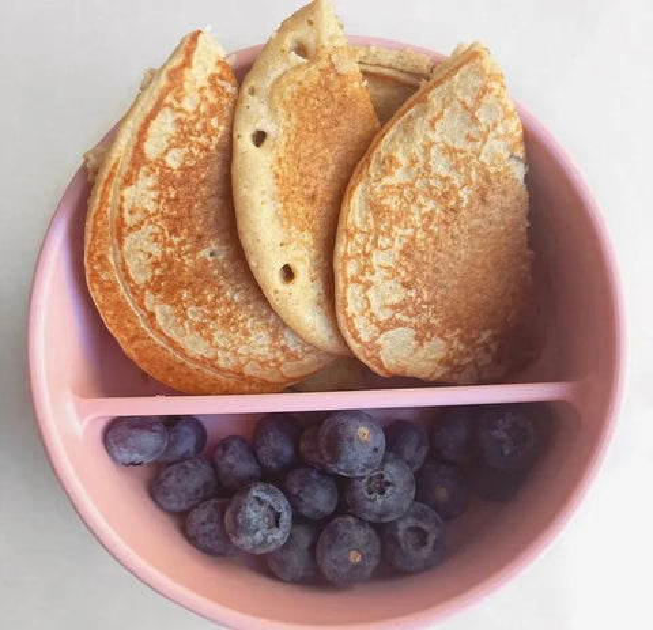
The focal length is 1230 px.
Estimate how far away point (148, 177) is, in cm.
27.9
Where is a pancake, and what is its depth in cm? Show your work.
Position in the image: (185, 241)
Edge pixels: (155, 72), (212, 391)
Size in pixels = sqrt((212 - 155)^2 + (391 - 72)^2) = 324 px
Physical size ≈ 7.5 cm
Depth = focal length * physical size / size in pixels = 1230 * 7.5 / 324 = 28.5 cm
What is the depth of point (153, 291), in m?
0.288
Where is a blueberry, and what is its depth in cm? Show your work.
Position in the image: (415, 540)
Edge pixels: (393, 568), (434, 512)
Size in pixels = sqrt((434 - 393)^2 + (568 - 512)^2) = 69 px
Physical size ≈ 1.6 cm
Depth = focal length * physical size / size in pixels = 1230 * 1.6 / 69 = 28.5 cm
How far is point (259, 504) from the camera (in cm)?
28.2
